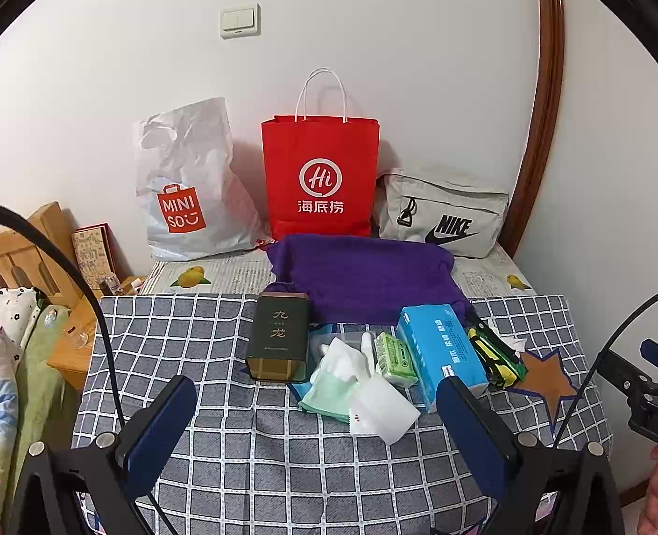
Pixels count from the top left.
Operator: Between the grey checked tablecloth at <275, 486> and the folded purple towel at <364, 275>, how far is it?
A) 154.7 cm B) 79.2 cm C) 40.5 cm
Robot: C) 40.5 cm
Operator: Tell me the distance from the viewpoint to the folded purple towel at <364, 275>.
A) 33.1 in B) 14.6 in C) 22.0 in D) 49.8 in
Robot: C) 22.0 in
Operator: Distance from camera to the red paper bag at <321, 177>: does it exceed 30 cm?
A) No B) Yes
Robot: B) Yes
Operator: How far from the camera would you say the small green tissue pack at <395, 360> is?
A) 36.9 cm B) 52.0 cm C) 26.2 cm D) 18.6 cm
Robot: A) 36.9 cm
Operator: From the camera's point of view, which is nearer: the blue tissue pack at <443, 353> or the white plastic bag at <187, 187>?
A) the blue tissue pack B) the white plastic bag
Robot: A) the blue tissue pack
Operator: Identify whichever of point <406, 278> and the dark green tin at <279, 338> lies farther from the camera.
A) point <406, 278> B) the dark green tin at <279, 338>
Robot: A) point <406, 278>
